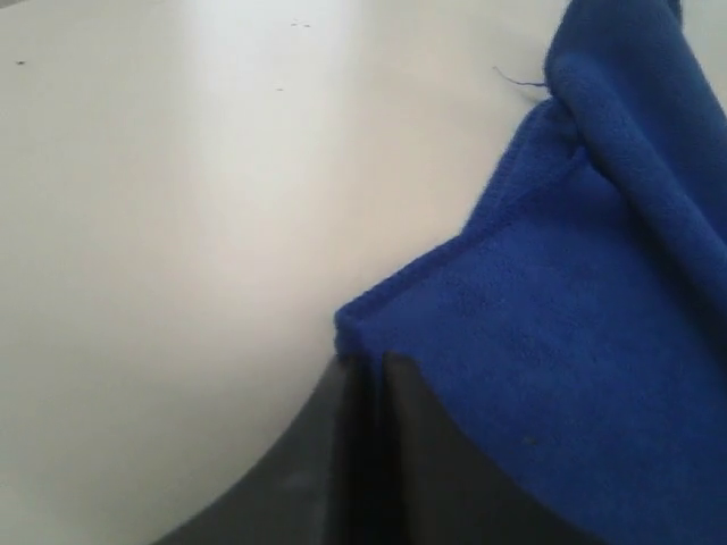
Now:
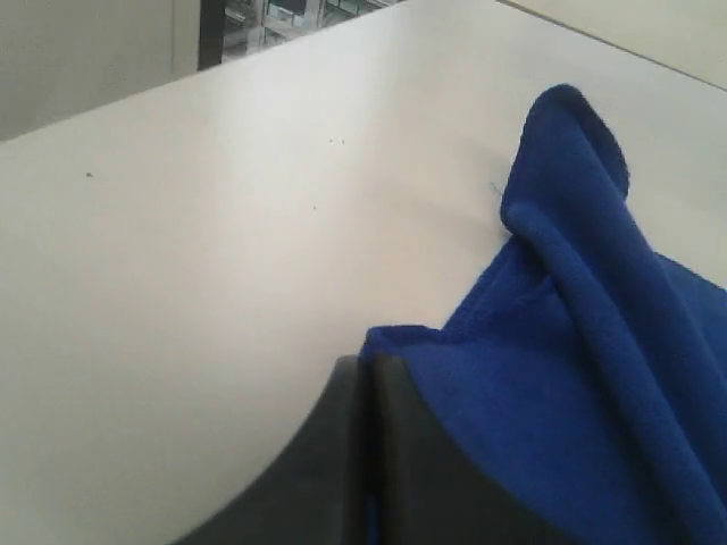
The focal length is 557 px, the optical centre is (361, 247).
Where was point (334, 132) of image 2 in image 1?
[310, 16]
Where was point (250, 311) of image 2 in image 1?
[228, 196]
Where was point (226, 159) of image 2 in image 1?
[191, 46]
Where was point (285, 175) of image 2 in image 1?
[258, 60]
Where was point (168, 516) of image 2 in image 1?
[150, 395]
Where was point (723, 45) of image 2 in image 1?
out of view
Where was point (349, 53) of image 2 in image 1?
out of view
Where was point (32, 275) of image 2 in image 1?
out of view
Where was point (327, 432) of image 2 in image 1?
on the gripper
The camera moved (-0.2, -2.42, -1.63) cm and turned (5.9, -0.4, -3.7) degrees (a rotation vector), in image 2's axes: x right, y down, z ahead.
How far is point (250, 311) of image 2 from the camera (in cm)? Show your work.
Match in image 1: (228, 196)
Lens distortion: small
Corrected for the turn = (228, 196) rotated by (-5.9, 0.4, 3.7) degrees = (234, 245)
Parallax in y = 245 - 311 = -66 px
Pixels from centre = 245 - 247 = -2 px
Depth = (focal length * move down - pixels from centre * move ahead) / parallax = (557 * (-2.42) - (-2) * (-1.63)) / (-66) = (-1347.94 - 3.26) / (-66) = -1351.2 / (-66) = 20.5 cm
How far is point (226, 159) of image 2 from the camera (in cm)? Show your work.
Match in image 1: (191, 46)
Lens distortion: small
Corrected for the turn = (191, 46) rotated by (-5.9, 0.4, 3.7) degrees = (212, 99)
Parallax in y = 99 - 159 = -60 px
Pixels from centre = 99 - 247 = -148 px
Depth = (focal length * move down - pixels from centre * move ahead) / parallax = (557 * (-2.42) - (-148) * (-1.63)) / (-60) = (-1347.94 - 241.24) / (-60) = -1589.18 / (-60) = 26.5 cm
